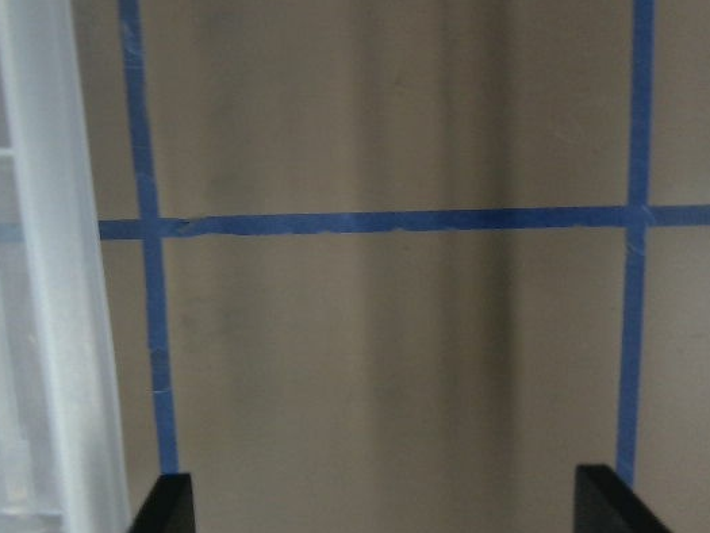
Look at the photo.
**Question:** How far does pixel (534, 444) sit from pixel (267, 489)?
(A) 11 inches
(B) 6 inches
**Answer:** (B)

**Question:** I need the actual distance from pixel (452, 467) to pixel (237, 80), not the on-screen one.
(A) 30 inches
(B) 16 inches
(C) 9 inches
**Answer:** (C)

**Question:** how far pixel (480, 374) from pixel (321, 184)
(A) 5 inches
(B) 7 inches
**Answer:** (A)

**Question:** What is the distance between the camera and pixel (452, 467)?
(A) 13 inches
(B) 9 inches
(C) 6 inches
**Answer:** (A)

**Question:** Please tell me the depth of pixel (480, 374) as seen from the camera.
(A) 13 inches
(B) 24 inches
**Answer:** (A)

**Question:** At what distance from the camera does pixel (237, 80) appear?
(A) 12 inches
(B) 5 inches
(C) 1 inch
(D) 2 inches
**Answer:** (A)

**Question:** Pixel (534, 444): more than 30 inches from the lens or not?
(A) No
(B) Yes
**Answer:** (A)

